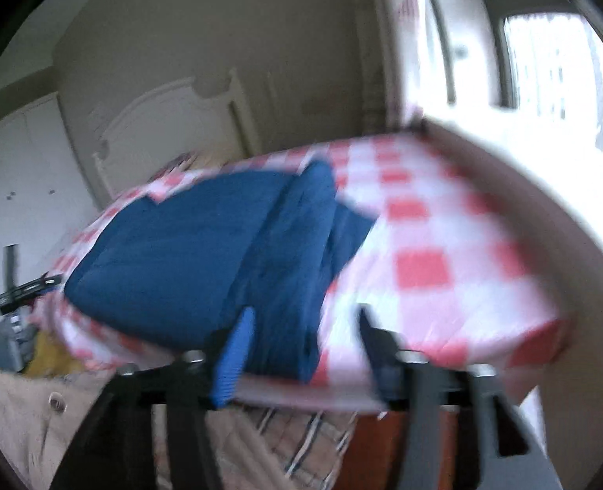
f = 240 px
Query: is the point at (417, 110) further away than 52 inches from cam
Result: No.
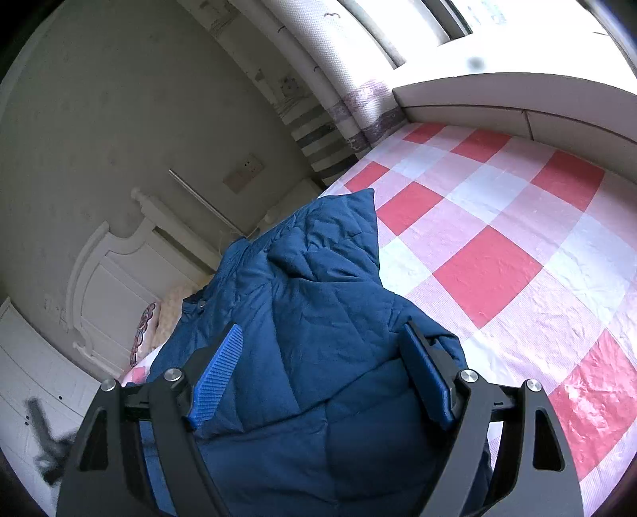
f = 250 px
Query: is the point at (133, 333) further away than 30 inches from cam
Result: Yes.
